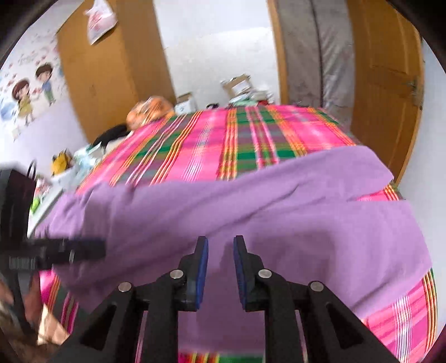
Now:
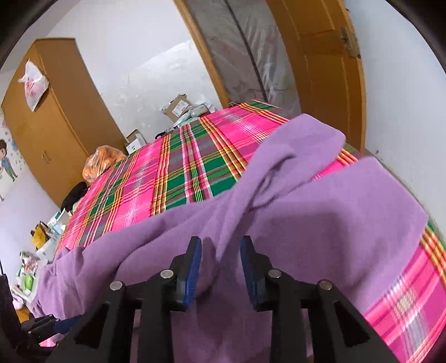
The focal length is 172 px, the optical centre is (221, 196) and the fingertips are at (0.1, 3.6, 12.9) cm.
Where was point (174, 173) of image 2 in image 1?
[244, 148]
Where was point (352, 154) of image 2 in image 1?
[393, 193]
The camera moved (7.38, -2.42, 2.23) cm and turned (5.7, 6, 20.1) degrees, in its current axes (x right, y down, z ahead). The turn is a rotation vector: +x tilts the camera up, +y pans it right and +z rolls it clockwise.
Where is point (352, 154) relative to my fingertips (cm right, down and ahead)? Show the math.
Same point in image 1: (393, 193)
Lens distortion: too large to triangulate
Estimated depth ≈ 19.0 cm
Right of the camera ≈ 19.1 cm
Down from the camera ≈ -6.0 cm
Offset = (right, down, depth) - fingertips = (19.1, -6.0, 19.0) - (0.1, 3.6, 12.9) = (19.0, -9.6, 6.1) cm
Is that point where the fingertips would close? no
